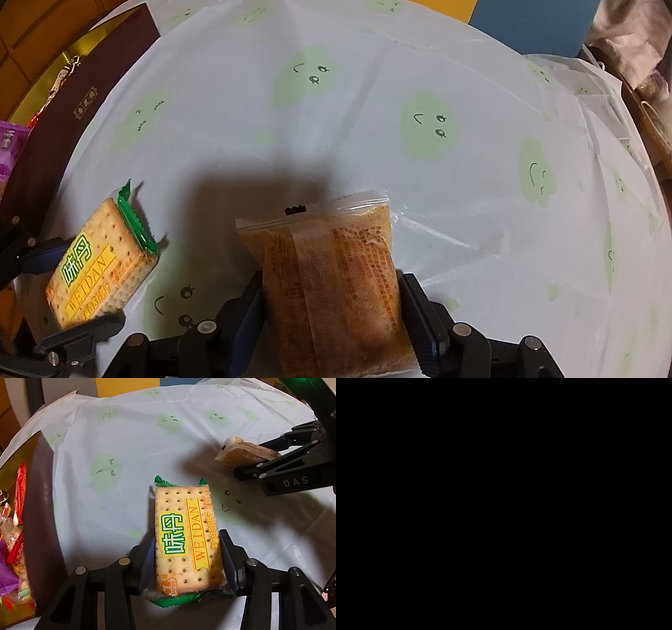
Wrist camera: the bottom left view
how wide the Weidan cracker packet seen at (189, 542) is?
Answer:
The breadth of the Weidan cracker packet seen at (189, 542) is about 4.5 cm.
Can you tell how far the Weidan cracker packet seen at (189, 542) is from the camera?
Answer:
The depth of the Weidan cracker packet seen at (189, 542) is 10.4 cm.
